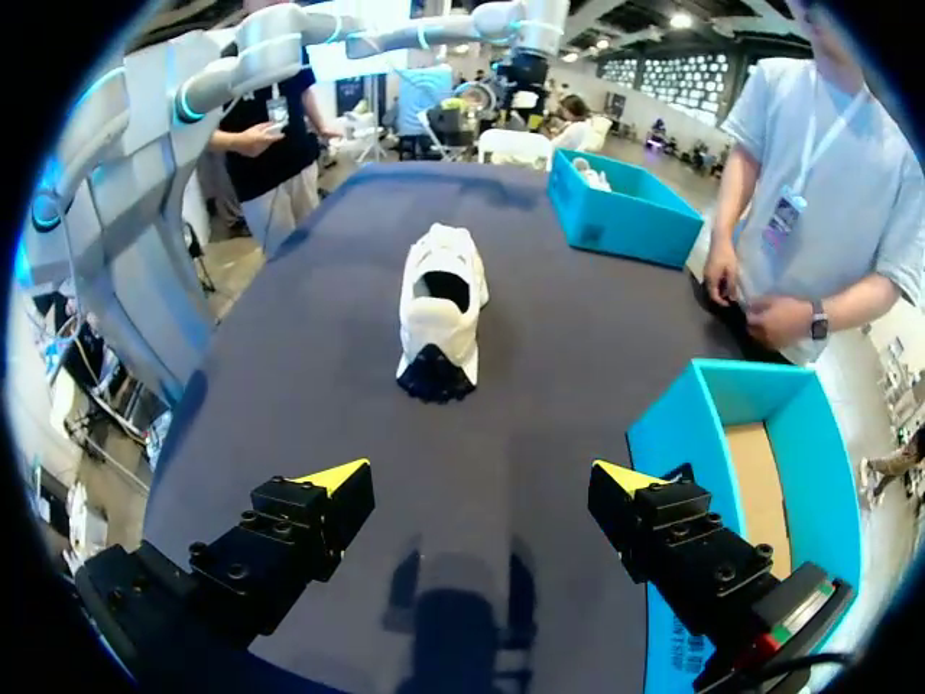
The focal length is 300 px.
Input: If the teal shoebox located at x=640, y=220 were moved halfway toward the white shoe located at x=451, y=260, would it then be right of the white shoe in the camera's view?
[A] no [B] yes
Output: B
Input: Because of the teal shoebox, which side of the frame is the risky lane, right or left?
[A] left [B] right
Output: B
